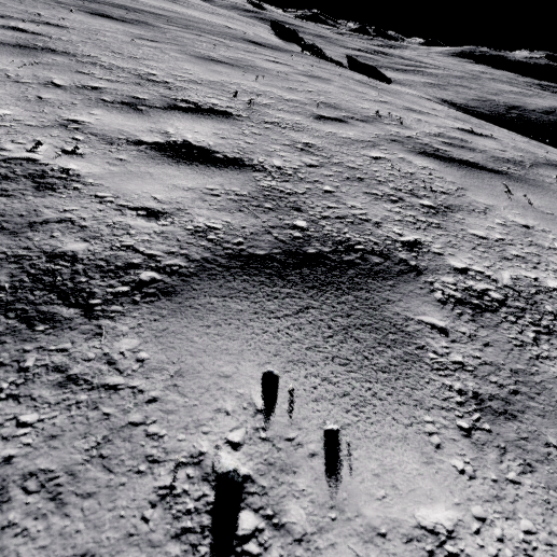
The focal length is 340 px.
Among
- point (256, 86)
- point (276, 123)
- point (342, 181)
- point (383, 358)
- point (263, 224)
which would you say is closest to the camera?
point (383, 358)

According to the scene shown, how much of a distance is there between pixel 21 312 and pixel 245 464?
0.69m

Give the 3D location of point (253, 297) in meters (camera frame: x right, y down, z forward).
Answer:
(-0.08, 0.06, 1.11)

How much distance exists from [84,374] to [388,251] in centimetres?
119

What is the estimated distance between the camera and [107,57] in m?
3.91

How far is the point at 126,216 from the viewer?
4.50ft

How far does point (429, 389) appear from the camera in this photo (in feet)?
3.01

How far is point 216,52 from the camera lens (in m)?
6.12

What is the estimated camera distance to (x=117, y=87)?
294 centimetres

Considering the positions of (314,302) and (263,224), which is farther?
(263,224)

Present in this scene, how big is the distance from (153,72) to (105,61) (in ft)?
1.63

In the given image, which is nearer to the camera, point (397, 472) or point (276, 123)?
point (397, 472)

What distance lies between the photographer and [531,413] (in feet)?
2.97

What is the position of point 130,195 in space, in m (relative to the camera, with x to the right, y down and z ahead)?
(-0.62, -0.35, 1.51)

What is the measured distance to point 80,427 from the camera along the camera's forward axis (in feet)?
2.35

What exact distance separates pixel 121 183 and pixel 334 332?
46.4 inches

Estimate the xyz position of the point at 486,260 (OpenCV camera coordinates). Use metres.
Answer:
(0.99, -0.09, 1.58)

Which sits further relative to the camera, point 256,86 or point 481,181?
point 256,86

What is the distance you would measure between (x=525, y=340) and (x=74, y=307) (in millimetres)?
1419

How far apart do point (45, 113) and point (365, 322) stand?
88.9 inches

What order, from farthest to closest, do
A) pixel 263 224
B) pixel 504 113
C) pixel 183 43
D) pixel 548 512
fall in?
pixel 504 113 → pixel 183 43 → pixel 263 224 → pixel 548 512

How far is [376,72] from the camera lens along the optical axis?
12.3m

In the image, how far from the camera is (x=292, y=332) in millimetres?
1011
